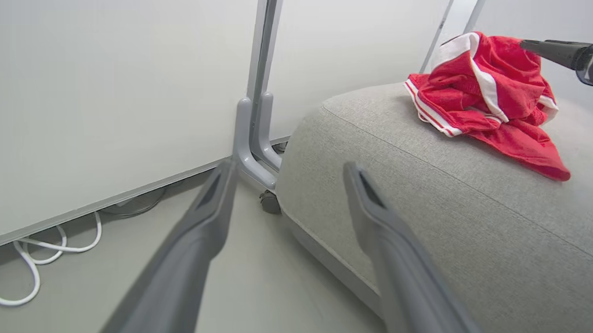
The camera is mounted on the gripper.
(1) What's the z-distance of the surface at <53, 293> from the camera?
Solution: 458 millimeters
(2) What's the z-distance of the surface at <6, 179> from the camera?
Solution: 400 millimeters
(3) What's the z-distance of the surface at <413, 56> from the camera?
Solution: 1270 millimeters
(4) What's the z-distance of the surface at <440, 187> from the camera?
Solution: 350 millimeters
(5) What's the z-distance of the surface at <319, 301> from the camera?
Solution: 544 millimeters
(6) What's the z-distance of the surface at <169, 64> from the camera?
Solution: 494 millimeters
